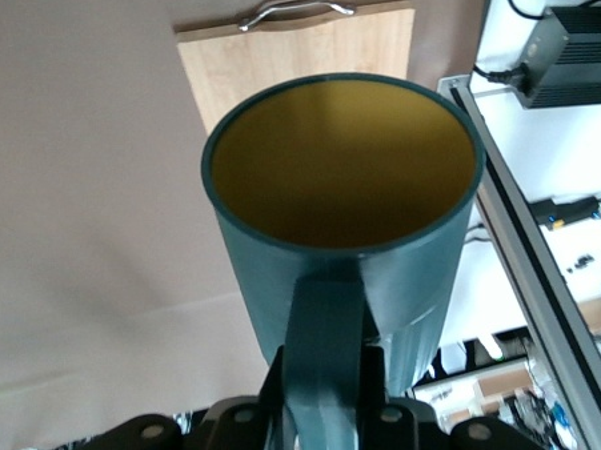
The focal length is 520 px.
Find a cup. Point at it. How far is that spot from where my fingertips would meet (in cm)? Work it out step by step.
Where the fingertips would meet: pixel (328, 395), depth ≈ 16.4 cm
Cup: pixel (343, 163), depth ≈ 19.8 cm
Forward = object depth - fingertip depth = 19.8 - 16.4 = 3.4 cm
Right of the fingertips ≈ 0.3 cm
Down from the fingertips ≈ -7.6 cm
Total distance = √(forward² + right² + down²) = √(3.4² + 0.3² + (-7.6)²) = 8.3 cm
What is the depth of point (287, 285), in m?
0.137
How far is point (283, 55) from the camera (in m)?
0.535
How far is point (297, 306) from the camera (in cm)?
12.8
